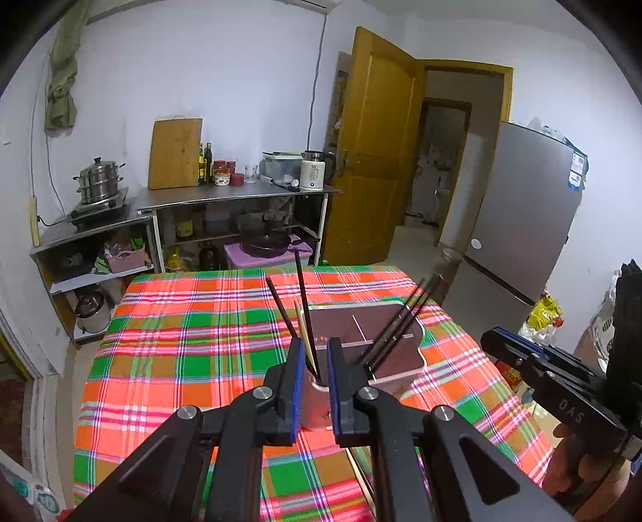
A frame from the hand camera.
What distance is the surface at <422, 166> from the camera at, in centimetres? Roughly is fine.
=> Approx. 329 centimetres
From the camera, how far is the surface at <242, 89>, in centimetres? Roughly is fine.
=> Approx. 119 centimetres
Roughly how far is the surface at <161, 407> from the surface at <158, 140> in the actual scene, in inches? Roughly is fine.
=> Approx. 59 inches
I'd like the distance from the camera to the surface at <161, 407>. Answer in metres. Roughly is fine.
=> Approx. 0.26 metres
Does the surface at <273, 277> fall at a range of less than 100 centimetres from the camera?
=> Yes
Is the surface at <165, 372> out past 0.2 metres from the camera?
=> Yes
